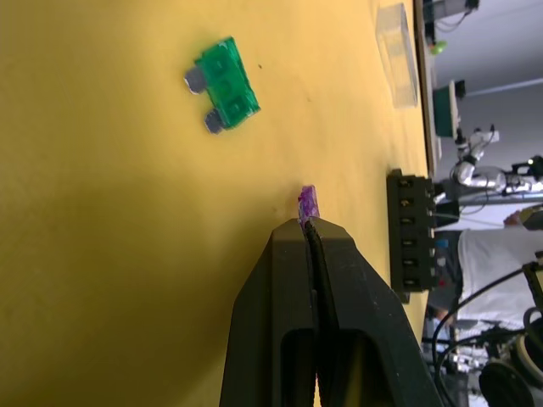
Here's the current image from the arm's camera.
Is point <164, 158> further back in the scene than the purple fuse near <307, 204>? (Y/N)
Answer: N.
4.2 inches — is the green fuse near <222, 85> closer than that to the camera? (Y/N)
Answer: Y.
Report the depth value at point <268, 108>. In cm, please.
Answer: 10.3 centimetres.
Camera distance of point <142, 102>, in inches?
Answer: 2.5 inches.
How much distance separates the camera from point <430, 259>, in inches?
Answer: 9.5 inches.
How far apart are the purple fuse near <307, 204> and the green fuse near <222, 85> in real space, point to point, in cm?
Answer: 4.9 centimetres.
